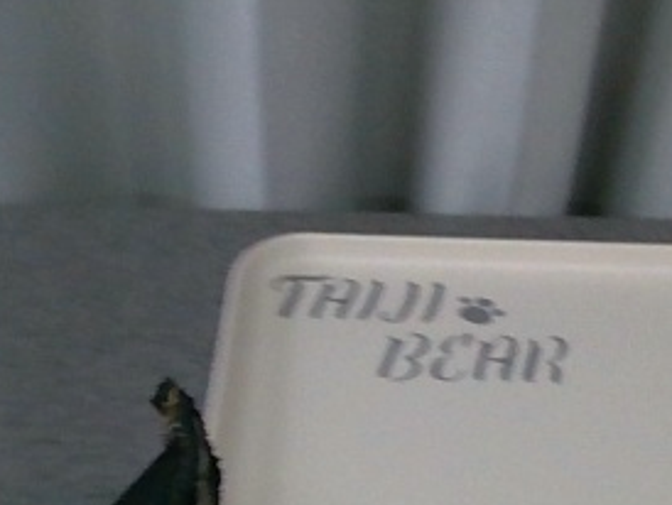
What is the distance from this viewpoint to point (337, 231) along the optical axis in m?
0.503

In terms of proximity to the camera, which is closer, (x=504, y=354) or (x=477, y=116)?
(x=504, y=354)

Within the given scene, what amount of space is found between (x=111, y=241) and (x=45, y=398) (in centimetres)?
11.9

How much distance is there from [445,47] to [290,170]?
0.327 feet

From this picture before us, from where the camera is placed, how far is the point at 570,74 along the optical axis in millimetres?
448

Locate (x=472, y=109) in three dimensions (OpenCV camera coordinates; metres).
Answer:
(0.066, -0.070, 0.473)

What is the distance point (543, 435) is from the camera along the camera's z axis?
396 mm

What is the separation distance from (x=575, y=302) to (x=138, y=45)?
0.245m

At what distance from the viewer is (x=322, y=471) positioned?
367mm

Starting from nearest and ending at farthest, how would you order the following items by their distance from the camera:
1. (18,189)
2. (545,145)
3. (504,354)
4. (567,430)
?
1. (567,430)
2. (504,354)
3. (545,145)
4. (18,189)

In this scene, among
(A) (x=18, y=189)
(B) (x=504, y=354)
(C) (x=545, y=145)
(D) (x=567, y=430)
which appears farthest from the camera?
(A) (x=18, y=189)

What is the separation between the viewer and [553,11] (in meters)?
0.435

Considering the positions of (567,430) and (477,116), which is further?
(477,116)

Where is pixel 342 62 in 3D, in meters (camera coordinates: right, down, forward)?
(0.003, -0.089, 0.459)

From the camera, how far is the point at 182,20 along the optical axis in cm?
46.4

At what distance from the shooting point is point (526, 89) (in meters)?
0.459

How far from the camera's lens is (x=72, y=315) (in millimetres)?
450

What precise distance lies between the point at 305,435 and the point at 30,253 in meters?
0.187

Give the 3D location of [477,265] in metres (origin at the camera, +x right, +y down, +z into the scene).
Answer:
(0.070, 0.007, 0.487)

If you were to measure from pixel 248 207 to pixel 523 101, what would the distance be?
0.154 m

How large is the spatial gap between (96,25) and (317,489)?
9.64 inches

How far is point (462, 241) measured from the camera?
1.602 ft
